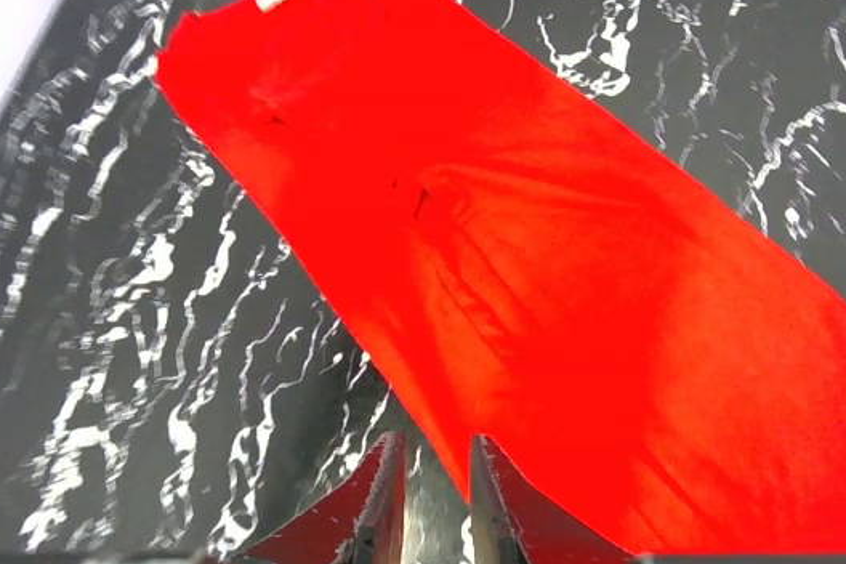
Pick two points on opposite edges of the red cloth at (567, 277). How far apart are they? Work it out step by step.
Physical size ≈ 23.6 cm
Endpoints: (434, 444), (663, 157)
Size in the image = √((663 - 434)² + (444 - 157)²) = 367 px
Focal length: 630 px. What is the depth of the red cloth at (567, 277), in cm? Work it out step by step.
Distance from the camera = focal length · physical size / size in the image = 630 · 23.6 / 367 = 40.5 cm
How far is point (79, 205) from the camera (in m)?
0.509
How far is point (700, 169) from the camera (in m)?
0.398
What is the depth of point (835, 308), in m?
0.354
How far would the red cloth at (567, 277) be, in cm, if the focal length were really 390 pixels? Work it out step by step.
Distance from the camera = focal length · physical size / size in the image = 390 · 23.6 / 367 = 25.1 cm
